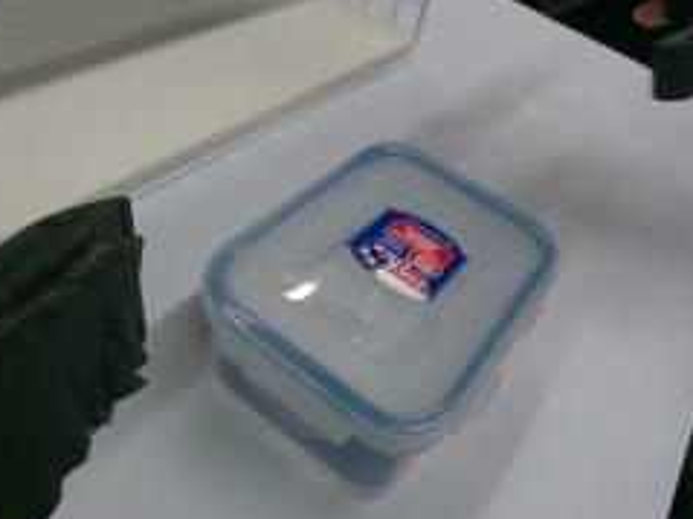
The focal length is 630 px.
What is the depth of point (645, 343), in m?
0.297
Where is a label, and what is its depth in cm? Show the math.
Location: (404, 253)
Edges: (375, 220), (443, 287)
Apparent size = √((443 - 375)² + (287 - 220)²) = 95 px
Physical size ≈ 3.6 cm
Distance = focal length · physical size / apparent size = 630 · 3.6 / 95 = 23.9 cm
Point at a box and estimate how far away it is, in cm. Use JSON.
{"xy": [369, 294], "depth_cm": 20.7}
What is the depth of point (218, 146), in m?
0.317
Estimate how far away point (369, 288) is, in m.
0.208
